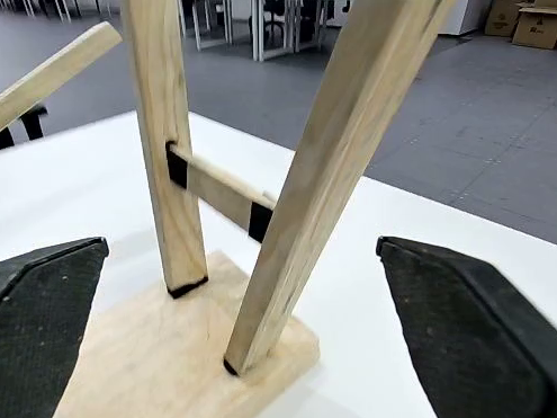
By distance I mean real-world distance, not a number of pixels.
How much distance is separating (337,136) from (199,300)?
0.208 meters

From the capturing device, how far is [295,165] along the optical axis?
0.476 ft

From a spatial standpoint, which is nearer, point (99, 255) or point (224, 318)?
point (99, 255)

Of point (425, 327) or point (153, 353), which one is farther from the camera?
point (153, 353)

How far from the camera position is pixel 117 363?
0.764ft

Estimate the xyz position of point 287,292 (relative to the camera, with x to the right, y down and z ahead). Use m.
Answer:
(0.005, 0.047, 0.190)

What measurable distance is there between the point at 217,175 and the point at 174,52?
0.317ft

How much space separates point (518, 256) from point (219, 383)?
32.0 centimetres

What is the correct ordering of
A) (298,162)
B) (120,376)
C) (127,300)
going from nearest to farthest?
1. (298,162)
2. (120,376)
3. (127,300)

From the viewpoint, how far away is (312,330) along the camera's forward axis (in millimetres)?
291

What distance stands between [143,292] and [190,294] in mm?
44

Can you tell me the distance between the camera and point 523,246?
0.377 metres

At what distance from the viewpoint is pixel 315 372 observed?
0.851 feet

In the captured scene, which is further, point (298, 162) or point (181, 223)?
point (181, 223)

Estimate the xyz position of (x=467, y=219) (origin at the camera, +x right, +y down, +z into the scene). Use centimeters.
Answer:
(21.5, 1.2, 41.6)

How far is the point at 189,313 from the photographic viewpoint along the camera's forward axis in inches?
10.75

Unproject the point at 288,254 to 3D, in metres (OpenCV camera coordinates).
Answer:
(0.005, 0.022, 0.165)

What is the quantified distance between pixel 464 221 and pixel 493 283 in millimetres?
384

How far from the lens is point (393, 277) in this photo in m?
0.094

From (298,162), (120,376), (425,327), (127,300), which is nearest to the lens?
(425,327)

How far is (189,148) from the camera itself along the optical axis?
26.0 cm

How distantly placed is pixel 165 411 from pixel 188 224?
13.6 cm

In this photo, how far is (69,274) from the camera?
0.075 m
